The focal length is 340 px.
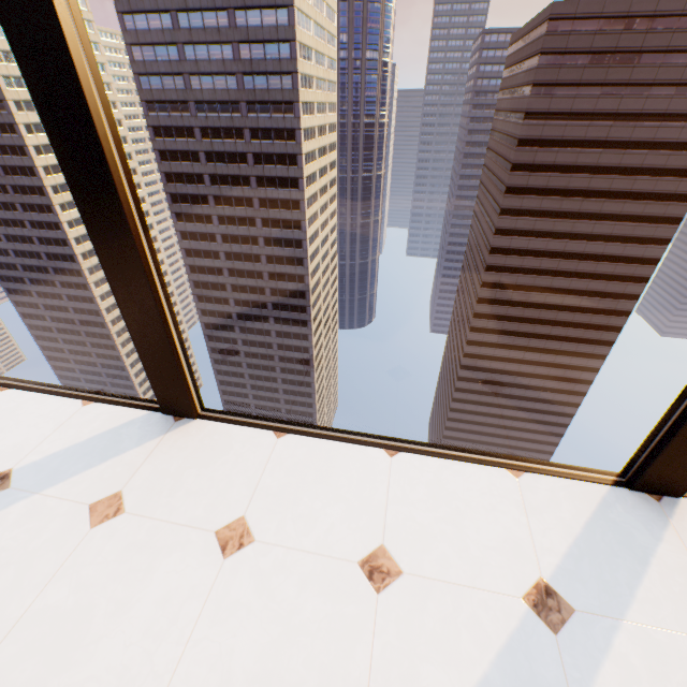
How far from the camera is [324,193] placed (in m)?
71.0

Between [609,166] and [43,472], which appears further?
[609,166]

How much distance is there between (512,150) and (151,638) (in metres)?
60.9

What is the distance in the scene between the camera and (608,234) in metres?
51.1

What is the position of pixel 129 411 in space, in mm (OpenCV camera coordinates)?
(-1544, 491, 2477)

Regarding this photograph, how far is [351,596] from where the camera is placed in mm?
1554

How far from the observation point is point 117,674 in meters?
1.34

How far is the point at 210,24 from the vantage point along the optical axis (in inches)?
1884

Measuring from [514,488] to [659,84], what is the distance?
62545 mm

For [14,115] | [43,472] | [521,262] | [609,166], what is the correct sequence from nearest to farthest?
[43,472]
[609,166]
[521,262]
[14,115]

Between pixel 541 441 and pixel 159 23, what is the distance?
101030 mm

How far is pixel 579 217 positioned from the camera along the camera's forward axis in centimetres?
5056

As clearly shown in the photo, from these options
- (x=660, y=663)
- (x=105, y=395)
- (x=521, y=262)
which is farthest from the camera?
(x=521, y=262)

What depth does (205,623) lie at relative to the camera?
57.9 inches

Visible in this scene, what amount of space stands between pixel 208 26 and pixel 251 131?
13225mm

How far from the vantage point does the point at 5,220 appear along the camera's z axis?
73188 mm

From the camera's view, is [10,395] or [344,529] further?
[10,395]

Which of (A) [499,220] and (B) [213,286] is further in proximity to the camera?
(B) [213,286]

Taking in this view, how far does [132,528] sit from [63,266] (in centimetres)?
9913

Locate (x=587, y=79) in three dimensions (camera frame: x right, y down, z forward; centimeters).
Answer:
(2997, -3234, 4216)

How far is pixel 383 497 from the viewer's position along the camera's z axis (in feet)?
6.38

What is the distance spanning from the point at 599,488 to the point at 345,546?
1515 mm

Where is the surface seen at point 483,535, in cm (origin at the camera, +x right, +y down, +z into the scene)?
(73, 99, 178)
